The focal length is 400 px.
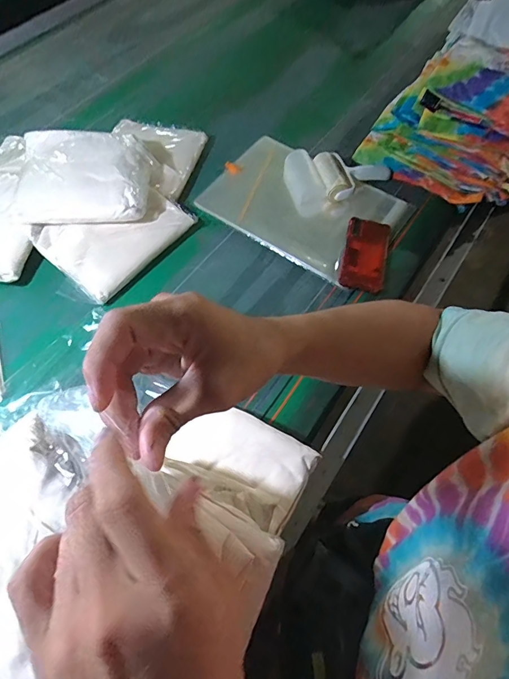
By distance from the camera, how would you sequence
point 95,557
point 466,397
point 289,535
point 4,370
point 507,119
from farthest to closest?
point 507,119 > point 4,370 > point 289,535 > point 466,397 > point 95,557

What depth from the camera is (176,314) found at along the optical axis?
0.685 ft

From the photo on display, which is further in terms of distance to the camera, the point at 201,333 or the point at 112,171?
the point at 112,171

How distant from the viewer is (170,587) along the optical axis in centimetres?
14.8

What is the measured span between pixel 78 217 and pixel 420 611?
0.756m

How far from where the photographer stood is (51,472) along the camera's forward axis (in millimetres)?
257

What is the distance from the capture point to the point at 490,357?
31.6cm

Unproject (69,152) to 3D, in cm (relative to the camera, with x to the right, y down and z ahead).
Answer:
(-34.6, -34.9, 75.4)

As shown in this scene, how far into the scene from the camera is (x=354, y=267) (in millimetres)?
726

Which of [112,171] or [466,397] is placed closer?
[466,397]

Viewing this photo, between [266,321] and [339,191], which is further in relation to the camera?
[339,191]

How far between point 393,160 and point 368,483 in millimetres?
969

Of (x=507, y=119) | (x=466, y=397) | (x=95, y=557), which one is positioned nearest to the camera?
(x=95, y=557)

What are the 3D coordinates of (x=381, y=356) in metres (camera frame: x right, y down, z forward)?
(0.112, 0.015, 0.356)

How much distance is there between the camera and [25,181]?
0.744 m

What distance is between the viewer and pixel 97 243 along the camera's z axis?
741 mm

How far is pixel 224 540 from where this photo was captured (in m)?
0.322

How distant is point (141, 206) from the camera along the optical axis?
0.730 meters

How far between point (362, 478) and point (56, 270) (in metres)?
1.082

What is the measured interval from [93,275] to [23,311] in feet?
0.439

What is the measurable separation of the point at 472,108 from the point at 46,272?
2.731ft

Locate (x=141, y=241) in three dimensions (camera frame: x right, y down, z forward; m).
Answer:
(-0.208, -0.180, 0.741)

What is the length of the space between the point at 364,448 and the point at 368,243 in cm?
70.3
